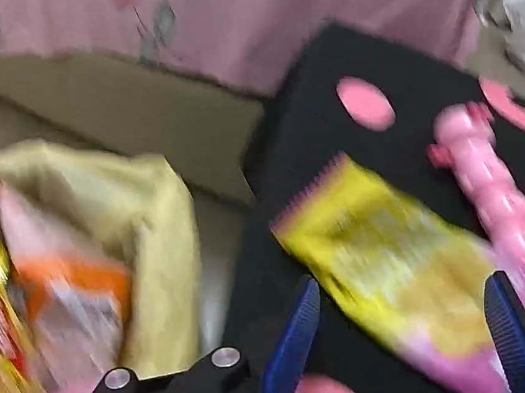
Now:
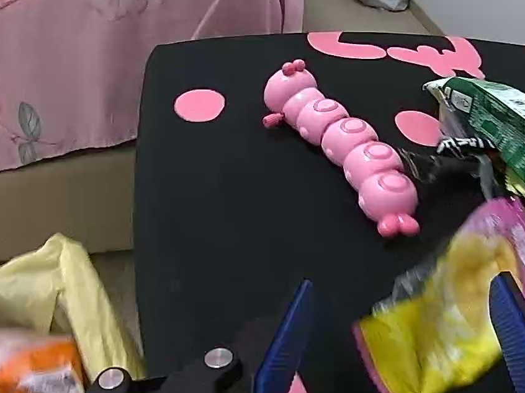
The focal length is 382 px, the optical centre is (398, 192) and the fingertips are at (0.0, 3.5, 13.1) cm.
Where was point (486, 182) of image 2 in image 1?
out of view
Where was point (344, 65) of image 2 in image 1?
[508, 127]
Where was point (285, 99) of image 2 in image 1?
[456, 139]
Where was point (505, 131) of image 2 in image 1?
out of view
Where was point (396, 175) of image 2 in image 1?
out of view
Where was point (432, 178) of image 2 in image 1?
out of view
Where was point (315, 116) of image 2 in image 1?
[482, 171]
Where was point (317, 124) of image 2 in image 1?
[482, 180]
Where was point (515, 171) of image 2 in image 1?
out of view
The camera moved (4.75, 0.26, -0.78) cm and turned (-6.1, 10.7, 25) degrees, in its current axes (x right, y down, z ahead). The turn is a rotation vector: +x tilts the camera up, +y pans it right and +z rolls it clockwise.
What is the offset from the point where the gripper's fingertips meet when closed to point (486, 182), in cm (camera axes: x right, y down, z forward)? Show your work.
In image 1: out of view, so can't triangulate
Estimated depth ≈ 23.3 cm
Right of the camera = (x - centre x) * depth / focal length = (486 - 398) * 23.3 / 382 = 5.4 cm
Down from the camera = (y - centre y) * depth / focal length = (182 - 192) * 23.3 / 382 = -0.6 cm
From the fingertips = (right, down, depth) - fingertips = (5.4, -0.6, 23.3) - (0.0, 3.5, 13.1) = (5.4, -4.1, 10.2) cm
Between the fingers? no
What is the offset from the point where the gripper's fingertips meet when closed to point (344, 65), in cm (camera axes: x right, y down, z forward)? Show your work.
In image 1: (508, 127)
Lens distortion: too large to triangulate
Estimated depth ≈ 33.1 cm
Right of the camera ≈ -5.0 cm
Down from the camera ≈ -11.5 cm
From the fingertips = (right, down, depth) - fingertips = (-5.0, -11.5, 33.1) - (0.0, 3.5, 13.1) = (-5.0, -15.0, 20.0) cm
Between the fingers? no
